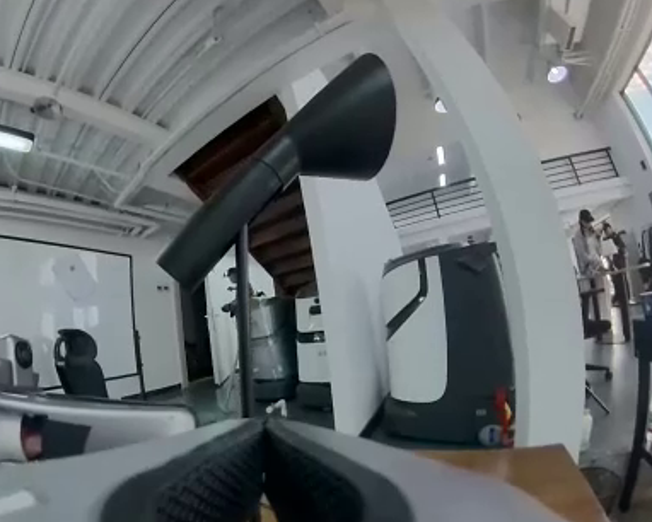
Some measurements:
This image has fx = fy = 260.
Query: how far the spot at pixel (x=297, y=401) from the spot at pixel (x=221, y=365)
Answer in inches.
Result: 66.3 in
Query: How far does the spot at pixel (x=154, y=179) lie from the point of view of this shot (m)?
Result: 2.141 m
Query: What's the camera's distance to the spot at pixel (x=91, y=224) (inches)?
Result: 89.7 in
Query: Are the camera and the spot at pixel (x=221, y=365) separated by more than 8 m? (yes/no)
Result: no
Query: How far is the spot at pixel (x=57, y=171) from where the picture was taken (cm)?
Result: 171.9 cm
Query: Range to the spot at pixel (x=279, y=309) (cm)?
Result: 246.6 cm
